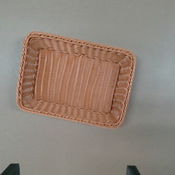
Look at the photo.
teleop here, will the brown basket @ (78, 43) fit between the pads at 43 centimetres open?

Yes.

The length of the brown basket @ (78, 43) is what, in centimeters?

34.6 centimetres.

